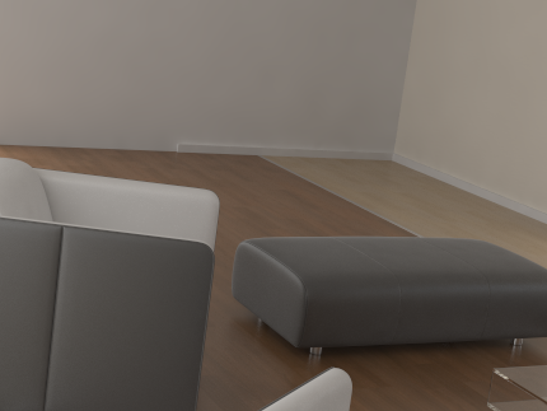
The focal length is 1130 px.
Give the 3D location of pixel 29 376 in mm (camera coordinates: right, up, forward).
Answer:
(-741, -517, 3442)

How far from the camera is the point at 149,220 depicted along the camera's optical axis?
4.07m

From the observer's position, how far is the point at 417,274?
4588mm

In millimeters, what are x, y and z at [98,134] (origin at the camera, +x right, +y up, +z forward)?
(-1250, 509, 8012)

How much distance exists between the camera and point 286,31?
847 cm

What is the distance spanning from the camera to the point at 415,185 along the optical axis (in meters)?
8.26

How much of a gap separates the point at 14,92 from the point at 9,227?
4.51 metres

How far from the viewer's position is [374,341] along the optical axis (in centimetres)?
451

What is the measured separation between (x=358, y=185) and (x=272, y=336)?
11.4 feet

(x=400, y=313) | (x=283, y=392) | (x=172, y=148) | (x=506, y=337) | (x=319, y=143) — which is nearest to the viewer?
(x=283, y=392)

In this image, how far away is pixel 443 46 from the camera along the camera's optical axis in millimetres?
8600

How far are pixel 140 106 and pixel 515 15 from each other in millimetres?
2726

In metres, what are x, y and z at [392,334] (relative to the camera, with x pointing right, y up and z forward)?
(0.47, -0.51, 4.52)

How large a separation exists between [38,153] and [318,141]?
91.2 inches

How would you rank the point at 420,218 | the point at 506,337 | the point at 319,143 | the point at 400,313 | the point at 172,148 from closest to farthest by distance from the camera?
1. the point at 400,313
2. the point at 506,337
3. the point at 420,218
4. the point at 172,148
5. the point at 319,143

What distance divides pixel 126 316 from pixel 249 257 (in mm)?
1371

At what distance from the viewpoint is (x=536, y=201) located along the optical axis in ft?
25.1

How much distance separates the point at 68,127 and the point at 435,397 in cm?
438

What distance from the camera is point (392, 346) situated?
4.72 meters

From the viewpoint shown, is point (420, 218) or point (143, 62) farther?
point (143, 62)

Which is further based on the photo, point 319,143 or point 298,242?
point 319,143

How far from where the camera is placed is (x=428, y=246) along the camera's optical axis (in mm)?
5013
